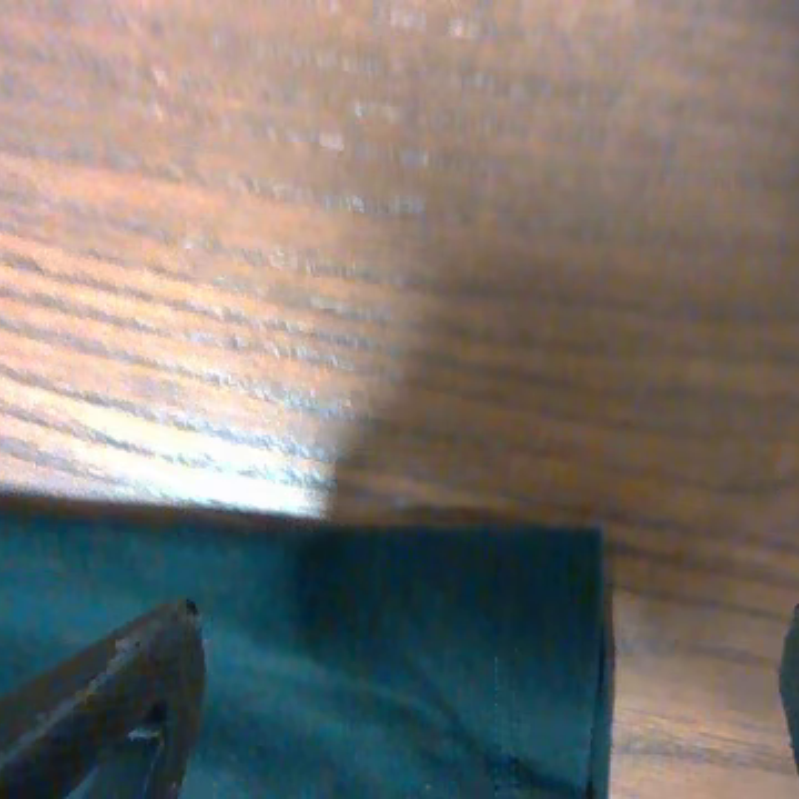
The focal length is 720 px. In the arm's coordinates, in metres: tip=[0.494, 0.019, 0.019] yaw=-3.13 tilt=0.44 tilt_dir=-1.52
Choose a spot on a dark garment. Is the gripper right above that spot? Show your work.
Dark garment: pixel (411, 653)
Going straight down, the gripper lands at: (493, 601)
Offset right in the picture ≈ -0.014 m
Offset up in the picture ≈ -0.010 m
Picture right, in the arm's axes = (cos(yaw), sin(yaw)) = (cos(-3.13), sin(-3.13)) = (-1.000, -0.012)
Picture up, in the arm's axes = (-sin(yaw), cos(yaw)) = (0.012, -1.000)
Move = offset right * picture right + offset up * picture up = -0.014 * (-1.000, -0.012) + (-0.010) * (0.012, -1.000) = (0.014, 0.010) m
Target = tip + move = (0.494, 0.019) + (0.014, 0.010) = (0.508, 0.029) m
Length of the move = sqrt(0.014^2 + 0.010^2) = 0.017 m
Lined up (within 0.02 m)? 0.017 < 0.02, so yes
